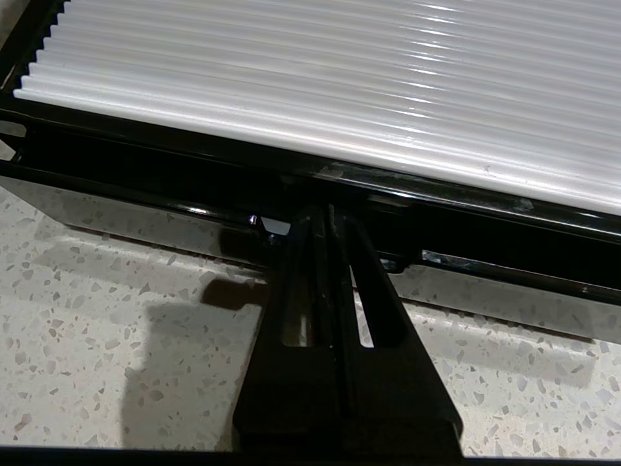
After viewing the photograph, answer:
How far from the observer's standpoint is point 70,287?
0.16 m

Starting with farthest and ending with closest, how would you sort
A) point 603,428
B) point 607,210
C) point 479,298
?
point 603,428 → point 479,298 → point 607,210

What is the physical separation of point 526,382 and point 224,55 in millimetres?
153

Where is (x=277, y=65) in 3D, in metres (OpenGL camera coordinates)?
(-0.010, 0.048, -0.121)

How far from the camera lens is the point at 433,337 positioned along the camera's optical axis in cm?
16.2

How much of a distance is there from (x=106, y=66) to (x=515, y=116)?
0.12 meters

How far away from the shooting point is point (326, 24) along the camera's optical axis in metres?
0.13

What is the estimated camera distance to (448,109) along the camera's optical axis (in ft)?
0.38

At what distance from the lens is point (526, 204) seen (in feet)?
0.35

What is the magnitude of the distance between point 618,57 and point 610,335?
86 millimetres

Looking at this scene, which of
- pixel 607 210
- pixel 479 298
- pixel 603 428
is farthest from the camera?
pixel 603 428

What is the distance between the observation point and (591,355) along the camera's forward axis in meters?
0.16

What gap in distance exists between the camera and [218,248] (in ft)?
0.47

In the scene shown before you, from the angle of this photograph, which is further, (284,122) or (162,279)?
(162,279)

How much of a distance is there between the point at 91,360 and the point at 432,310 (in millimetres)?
131

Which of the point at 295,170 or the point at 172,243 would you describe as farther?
the point at 172,243

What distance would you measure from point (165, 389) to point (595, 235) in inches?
5.60

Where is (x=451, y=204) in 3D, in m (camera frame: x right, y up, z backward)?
(0.035, 0.007, -0.107)

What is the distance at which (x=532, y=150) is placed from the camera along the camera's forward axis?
0.11 meters

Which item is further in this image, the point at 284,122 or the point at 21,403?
the point at 21,403

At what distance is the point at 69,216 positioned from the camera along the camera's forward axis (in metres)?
0.15

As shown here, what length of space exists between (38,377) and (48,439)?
23 millimetres

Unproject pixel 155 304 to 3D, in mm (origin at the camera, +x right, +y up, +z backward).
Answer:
(-61, -28, -161)
